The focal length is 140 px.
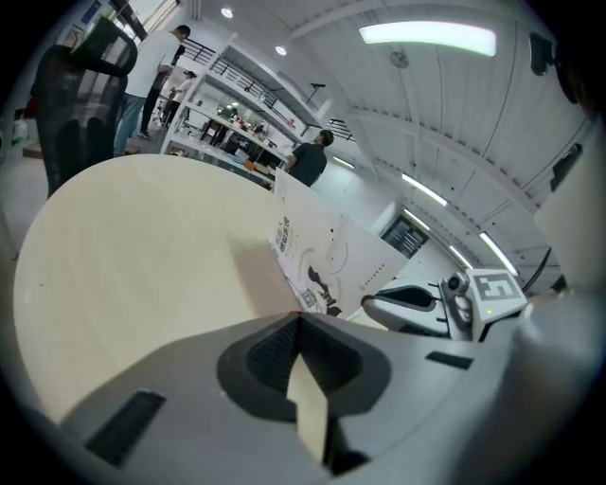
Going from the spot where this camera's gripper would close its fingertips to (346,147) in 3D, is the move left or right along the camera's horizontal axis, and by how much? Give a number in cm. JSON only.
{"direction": "right", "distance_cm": 164.8}

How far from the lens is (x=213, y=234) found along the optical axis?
25.4 centimetres

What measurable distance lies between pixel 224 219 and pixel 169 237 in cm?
14.7

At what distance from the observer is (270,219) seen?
477 millimetres

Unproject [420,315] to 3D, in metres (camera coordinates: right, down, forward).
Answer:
(0.127, 0.078, 0.115)

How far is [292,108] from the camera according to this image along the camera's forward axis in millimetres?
1876

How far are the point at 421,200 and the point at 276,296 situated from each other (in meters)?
5.42

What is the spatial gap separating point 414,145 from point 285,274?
11.112 ft

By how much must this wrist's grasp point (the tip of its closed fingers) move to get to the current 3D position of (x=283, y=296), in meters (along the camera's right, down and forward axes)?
(-0.039, 0.045, 0.134)

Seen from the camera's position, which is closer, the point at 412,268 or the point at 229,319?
the point at 229,319

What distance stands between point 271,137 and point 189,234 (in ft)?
20.40

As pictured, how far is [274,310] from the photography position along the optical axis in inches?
8.24

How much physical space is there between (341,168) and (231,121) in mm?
4557

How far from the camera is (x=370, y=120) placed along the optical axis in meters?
2.03

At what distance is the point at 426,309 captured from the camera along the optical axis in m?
0.12

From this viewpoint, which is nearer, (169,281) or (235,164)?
(169,281)

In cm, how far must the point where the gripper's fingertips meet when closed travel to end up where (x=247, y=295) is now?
13.2

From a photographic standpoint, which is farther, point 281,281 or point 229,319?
point 281,281

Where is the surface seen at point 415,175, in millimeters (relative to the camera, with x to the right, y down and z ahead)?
(2918, -1694, 2890)

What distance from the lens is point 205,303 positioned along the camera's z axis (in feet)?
0.50

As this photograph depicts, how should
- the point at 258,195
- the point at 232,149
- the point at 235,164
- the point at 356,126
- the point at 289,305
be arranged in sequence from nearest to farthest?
the point at 289,305 → the point at 258,195 → the point at 235,164 → the point at 356,126 → the point at 232,149

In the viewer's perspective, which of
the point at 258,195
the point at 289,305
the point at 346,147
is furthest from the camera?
the point at 346,147

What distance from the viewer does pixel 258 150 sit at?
11.673 ft

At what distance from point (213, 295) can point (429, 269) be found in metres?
7.10

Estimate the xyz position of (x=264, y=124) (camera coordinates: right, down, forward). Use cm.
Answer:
(-148.4, -482.9, 481.7)

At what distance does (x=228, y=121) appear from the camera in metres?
1.33

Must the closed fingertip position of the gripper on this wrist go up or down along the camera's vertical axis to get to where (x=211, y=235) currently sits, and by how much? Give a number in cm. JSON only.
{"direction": "up", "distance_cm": 6.6}
